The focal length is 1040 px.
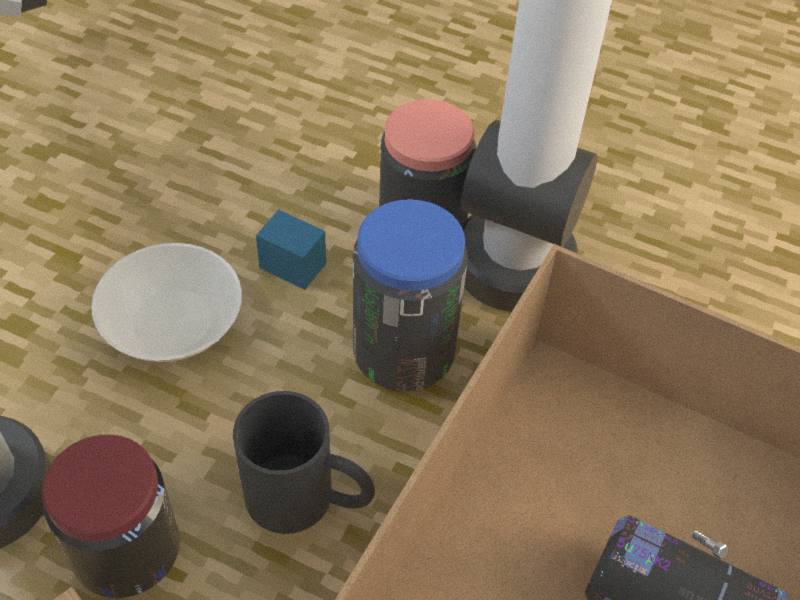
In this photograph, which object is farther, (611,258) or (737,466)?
(611,258)

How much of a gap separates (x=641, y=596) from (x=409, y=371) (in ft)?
0.81

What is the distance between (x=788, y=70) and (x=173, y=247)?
680 millimetres

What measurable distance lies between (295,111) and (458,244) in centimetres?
36.2

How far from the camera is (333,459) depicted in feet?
2.37

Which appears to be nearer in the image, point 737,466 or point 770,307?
point 737,466

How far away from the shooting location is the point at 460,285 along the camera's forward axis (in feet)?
2.53

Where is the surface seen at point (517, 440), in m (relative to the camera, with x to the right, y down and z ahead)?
(0.093, 0.111, 0.825)

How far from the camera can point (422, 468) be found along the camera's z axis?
0.68m

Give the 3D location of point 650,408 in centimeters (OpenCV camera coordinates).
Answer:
(20.4, 8.8, 84.8)

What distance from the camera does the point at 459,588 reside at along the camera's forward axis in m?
0.75

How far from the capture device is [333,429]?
0.83 meters

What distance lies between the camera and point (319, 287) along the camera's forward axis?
0.92 metres

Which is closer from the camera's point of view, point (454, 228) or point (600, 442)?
point (454, 228)

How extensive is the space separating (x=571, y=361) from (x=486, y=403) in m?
0.11

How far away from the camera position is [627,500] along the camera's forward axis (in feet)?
2.61

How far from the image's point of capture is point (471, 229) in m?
0.92
